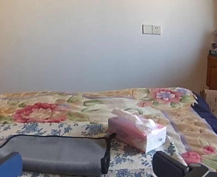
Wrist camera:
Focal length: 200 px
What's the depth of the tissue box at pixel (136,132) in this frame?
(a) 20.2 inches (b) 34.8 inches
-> (a) 20.2 inches
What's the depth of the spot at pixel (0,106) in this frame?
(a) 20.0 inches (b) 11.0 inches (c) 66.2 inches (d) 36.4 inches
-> (d) 36.4 inches
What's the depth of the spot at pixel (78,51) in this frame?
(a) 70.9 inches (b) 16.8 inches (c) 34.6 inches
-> (a) 70.9 inches
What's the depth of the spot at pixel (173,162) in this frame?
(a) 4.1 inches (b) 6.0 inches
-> (a) 4.1 inches
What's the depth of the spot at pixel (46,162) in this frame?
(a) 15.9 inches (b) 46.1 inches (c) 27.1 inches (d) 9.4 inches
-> (a) 15.9 inches
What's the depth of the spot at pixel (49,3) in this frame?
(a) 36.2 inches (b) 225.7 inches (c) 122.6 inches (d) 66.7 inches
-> (d) 66.7 inches
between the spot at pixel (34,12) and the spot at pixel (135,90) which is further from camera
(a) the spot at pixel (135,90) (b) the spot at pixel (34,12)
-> (b) the spot at pixel (34,12)
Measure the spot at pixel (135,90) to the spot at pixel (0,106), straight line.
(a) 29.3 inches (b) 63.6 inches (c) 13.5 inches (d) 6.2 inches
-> (a) 29.3 inches
